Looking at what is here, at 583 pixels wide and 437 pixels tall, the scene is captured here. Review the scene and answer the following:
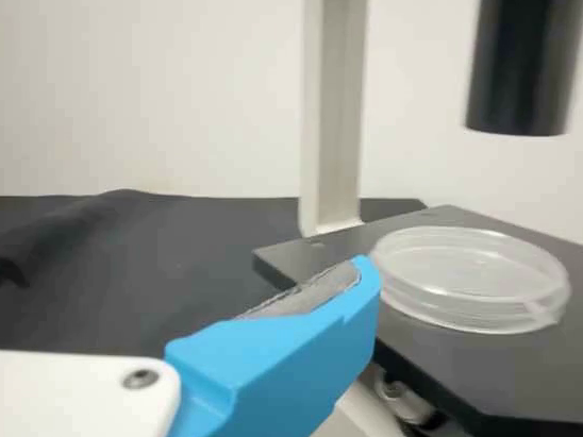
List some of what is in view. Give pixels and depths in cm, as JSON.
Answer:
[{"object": "petri dish", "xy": [470, 273], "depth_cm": 24.3}]

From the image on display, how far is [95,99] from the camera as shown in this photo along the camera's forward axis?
1.047m

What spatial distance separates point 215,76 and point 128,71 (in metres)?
0.188

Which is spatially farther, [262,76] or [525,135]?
[262,76]

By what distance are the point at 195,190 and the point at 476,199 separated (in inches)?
25.85

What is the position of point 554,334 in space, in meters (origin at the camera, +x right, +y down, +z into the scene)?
(0.111, 0.049, 0.194)

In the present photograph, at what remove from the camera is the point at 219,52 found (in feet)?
3.312

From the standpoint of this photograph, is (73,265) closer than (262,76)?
Yes

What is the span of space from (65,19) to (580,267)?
3.514 feet

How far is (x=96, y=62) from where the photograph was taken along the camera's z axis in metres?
1.022

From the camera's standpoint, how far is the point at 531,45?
0.191 metres

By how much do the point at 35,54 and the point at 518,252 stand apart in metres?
1.081

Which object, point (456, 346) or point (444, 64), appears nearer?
point (456, 346)

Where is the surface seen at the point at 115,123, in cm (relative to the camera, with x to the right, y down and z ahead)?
(-39.5, -21.4, 106.4)

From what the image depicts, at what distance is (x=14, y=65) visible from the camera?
1.026 meters

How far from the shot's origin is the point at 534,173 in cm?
102.5

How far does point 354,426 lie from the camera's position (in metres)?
0.273

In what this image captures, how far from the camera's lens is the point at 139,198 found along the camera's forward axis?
104.7 centimetres
